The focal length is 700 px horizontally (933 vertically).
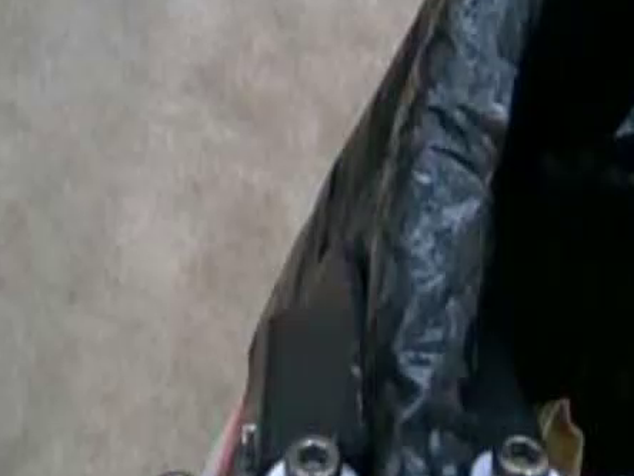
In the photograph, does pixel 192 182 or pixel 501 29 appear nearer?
pixel 501 29

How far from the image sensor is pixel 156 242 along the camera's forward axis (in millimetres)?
571

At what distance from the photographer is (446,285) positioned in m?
0.10

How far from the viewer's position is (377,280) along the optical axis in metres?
0.10

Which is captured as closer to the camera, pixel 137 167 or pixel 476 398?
pixel 476 398

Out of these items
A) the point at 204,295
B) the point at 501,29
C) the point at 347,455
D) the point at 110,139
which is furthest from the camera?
the point at 110,139

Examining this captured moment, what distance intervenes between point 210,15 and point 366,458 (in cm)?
70.0

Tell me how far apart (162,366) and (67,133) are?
0.20 meters

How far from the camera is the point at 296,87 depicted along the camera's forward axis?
28.97 inches

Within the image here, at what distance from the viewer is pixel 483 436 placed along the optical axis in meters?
0.10

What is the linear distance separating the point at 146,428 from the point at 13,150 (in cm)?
22.4

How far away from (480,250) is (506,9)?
0.03 metres

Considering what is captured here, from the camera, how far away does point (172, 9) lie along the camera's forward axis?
743 millimetres

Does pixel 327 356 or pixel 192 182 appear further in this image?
pixel 192 182

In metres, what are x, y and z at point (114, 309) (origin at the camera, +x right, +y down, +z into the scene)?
(-0.153, 0.041, 0.526)

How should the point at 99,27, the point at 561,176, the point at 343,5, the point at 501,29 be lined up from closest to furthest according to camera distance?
the point at 501,29 < the point at 561,176 < the point at 99,27 < the point at 343,5

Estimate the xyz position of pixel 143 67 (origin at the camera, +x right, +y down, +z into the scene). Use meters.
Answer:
(-0.167, -0.122, 0.680)

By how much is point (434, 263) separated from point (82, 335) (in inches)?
17.58

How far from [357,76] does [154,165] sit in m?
0.26

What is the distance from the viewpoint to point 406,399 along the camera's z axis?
96mm

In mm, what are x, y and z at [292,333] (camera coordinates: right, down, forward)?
(-4, 12, 112)

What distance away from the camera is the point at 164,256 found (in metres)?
0.57

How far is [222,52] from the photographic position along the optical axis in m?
0.73
